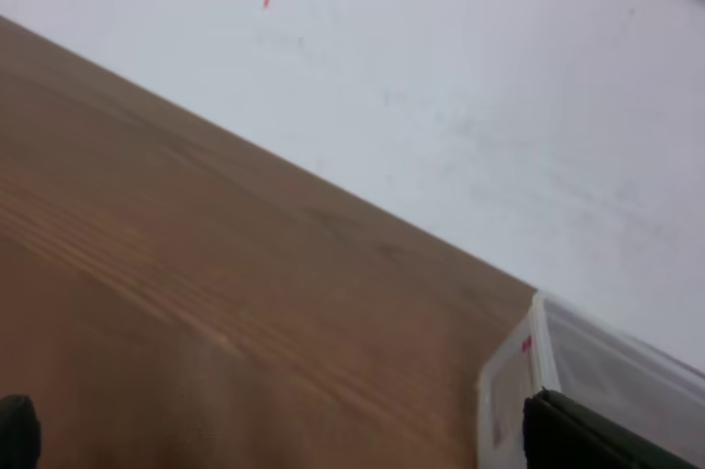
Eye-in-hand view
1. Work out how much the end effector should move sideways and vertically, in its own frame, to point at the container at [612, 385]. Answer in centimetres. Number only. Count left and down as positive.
[-28.7, 22.7]
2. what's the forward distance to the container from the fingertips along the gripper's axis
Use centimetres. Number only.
25.9
